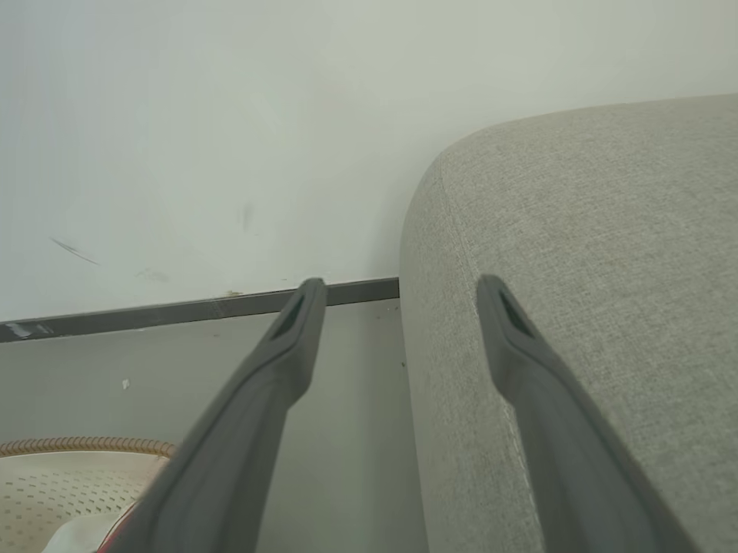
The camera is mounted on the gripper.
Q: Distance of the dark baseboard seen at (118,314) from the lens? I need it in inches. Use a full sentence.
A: Seen from the camera, the dark baseboard seen at (118,314) lies at a depth of 25.2 inches.
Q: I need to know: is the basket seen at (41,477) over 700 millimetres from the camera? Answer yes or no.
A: No.
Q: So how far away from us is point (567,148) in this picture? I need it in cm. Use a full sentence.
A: In this image, the depth of point (567,148) is roughly 23.8 centimetres.
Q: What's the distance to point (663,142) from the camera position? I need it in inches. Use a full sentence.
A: From where the picture was taken, point (663,142) is about 8.6 inches away.
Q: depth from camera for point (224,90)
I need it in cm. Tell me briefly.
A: The camera sees point (224,90) at a depth of 39.4 centimetres.
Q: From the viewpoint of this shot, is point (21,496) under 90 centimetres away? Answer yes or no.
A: Yes.
